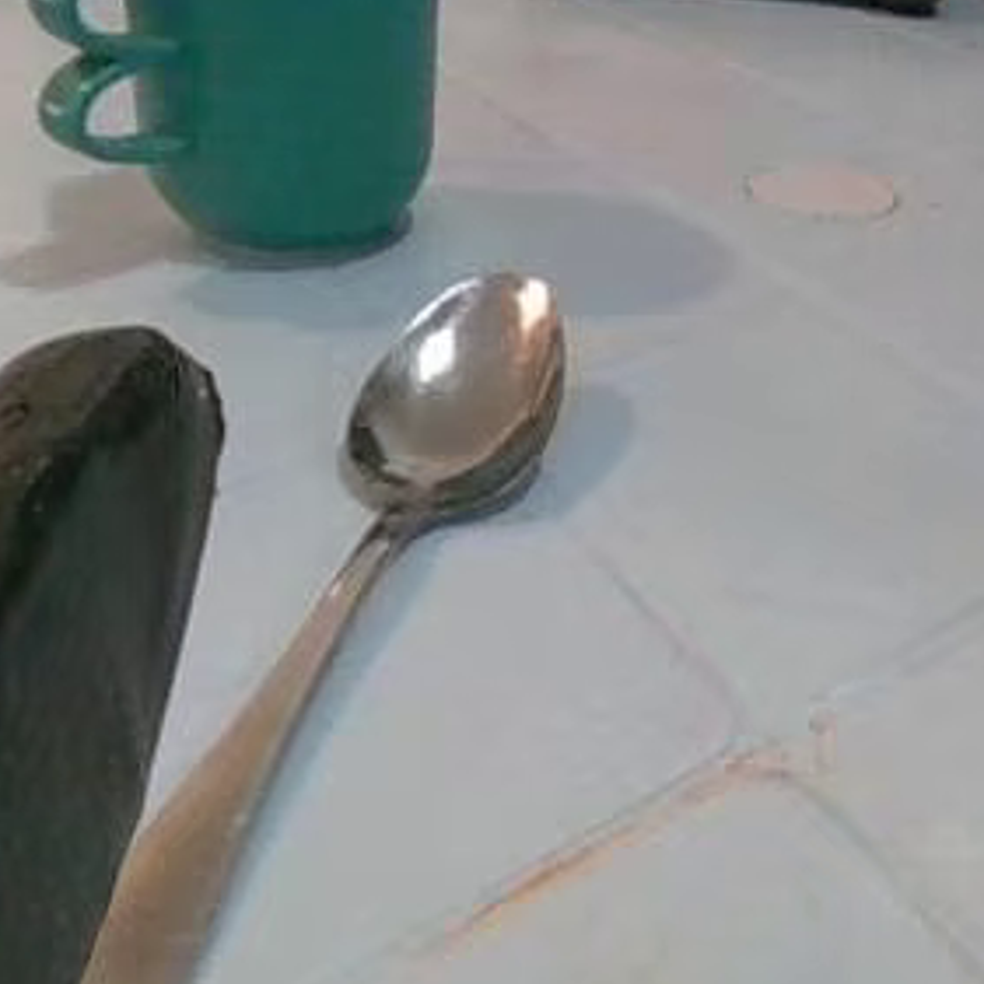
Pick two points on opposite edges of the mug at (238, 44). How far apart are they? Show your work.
Actual span ≈ 9.2 cm
Edges: (59, 38), (437, 52)
Span in the image = √((437 − 59)² + (52 − 38)²) = 378 px
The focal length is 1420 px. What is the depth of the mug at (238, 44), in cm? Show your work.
Distance = focal length × actual span / span in the image = 1420 × 9.2 / 378 = 34.6 cm
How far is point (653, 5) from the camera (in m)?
0.652
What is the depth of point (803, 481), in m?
0.280
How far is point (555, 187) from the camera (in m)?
0.424
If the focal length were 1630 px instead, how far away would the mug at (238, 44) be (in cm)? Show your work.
Distance = focal length × actual span / span in the image = 1630 × 9.2 / 378 = 39.7 cm
